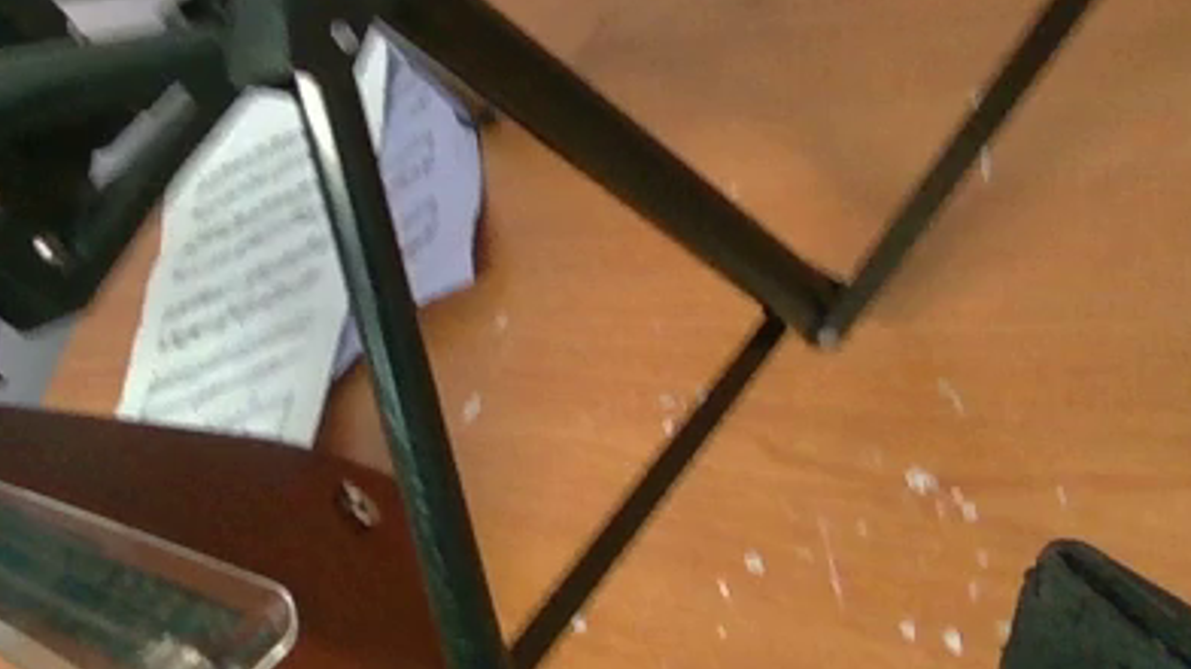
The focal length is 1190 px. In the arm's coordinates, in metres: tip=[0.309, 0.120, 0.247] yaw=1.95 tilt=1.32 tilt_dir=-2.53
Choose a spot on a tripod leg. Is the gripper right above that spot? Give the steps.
Tripod leg: at (442, 19)
Going straight down, the gripper lands: below the picture
Gap right in the picture ≈ -0.053 m
Gap up in the picture ≈ 0.153 m
Picture right, in the arm's axes = (cos(yaw), sin(yaw)) = (cos(1.95), sin(1.95)) = (-0.370, 0.929)
Picture up, in the arm's axes = (-sin(yaw), cos(yaw)) = (-0.929, -0.370)
Move = gap right × picture right + gap up × picture up = -0.053 × (-0.370, 0.929) + 0.153 × (-0.929, -0.370) = (-0.123, -0.106) m
Goal = tip + move = (0.309, 0.120) + (-0.123, -0.106) = (0.186, 0.014) m
Length of the move = √((-0.123)² + (-0.106)²) = 0.162 m
Lined up (within 0.02 m)? 0.162 ≥ 0.02, so no
